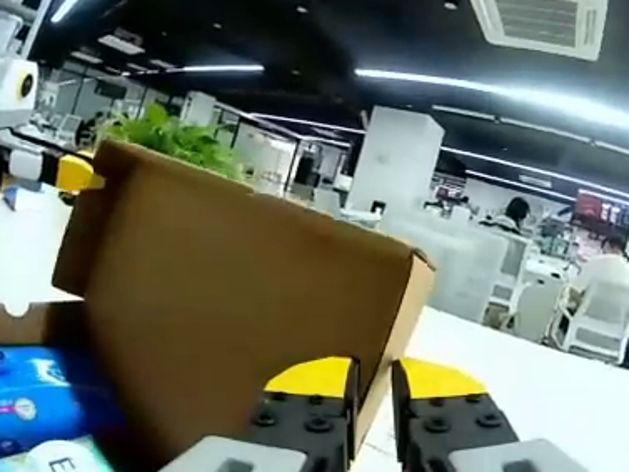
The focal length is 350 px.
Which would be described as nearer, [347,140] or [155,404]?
[155,404]

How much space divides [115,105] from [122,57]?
81.3 cm

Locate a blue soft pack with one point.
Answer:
[25,394]

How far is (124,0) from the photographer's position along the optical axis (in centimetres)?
327.1

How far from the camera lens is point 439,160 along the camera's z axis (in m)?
5.117

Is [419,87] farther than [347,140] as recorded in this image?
No

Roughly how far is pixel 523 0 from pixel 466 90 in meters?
2.280

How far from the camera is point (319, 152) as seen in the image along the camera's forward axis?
4.997 metres

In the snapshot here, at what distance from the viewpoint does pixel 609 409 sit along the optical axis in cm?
41.5

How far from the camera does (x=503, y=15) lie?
181.6 centimetres

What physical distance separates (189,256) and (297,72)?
16.740 feet

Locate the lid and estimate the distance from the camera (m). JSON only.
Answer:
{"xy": [234, 294], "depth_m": 0.176}

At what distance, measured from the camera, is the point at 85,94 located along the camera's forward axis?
14.815 feet

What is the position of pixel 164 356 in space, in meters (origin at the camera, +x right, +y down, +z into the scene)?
(-0.099, 0.079, 0.204)

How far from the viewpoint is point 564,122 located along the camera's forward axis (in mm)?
3416

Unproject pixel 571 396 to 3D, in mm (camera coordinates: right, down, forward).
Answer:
(462, 321, 477)

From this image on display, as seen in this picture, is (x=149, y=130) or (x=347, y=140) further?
(x=347, y=140)

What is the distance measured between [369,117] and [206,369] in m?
5.361

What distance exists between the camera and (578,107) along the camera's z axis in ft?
9.052
